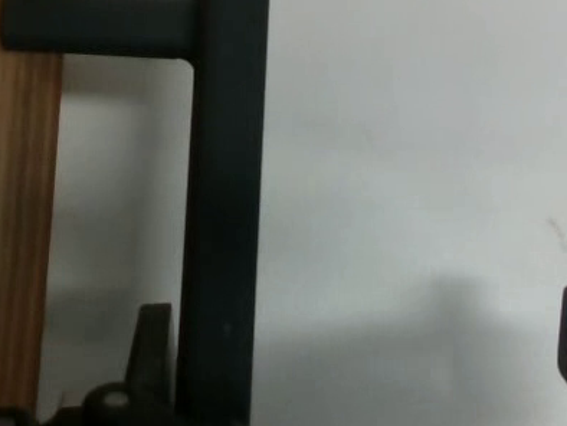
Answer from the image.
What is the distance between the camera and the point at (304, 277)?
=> Depth: 214 millimeters.
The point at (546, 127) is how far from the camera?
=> It's about 220 millimeters away.
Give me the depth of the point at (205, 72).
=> Estimated at 162 millimeters.
